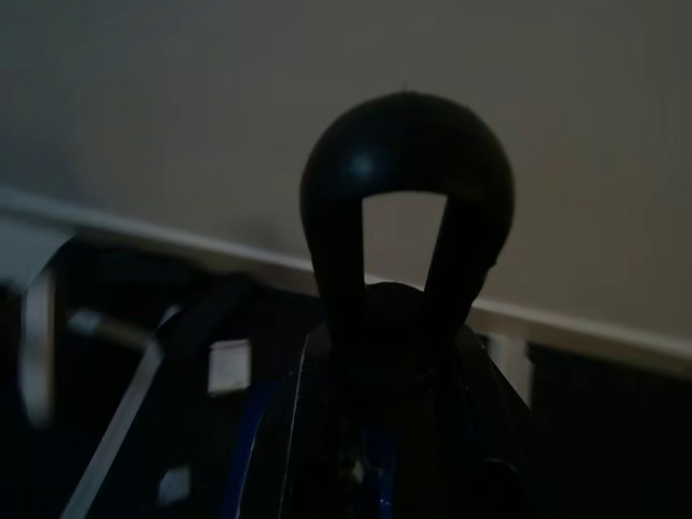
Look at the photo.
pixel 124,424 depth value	68 centimetres
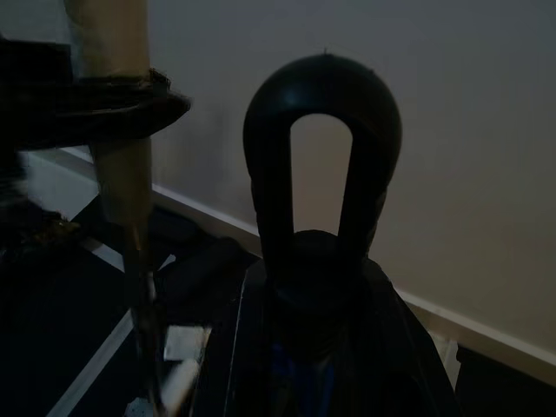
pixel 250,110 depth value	6 centimetres
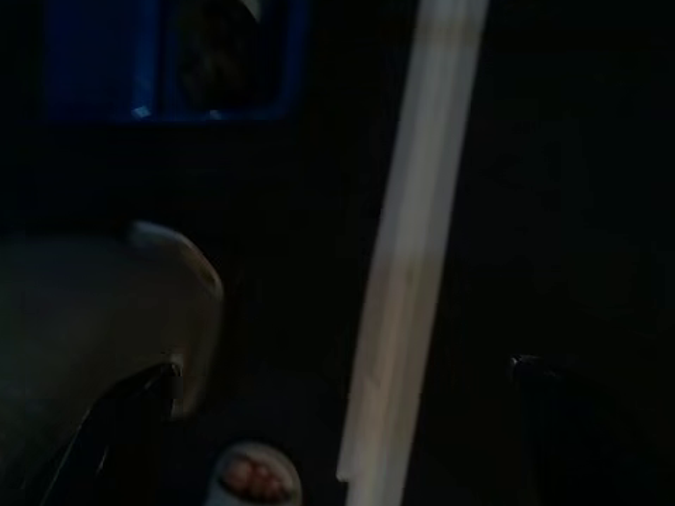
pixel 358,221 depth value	58 centimetres
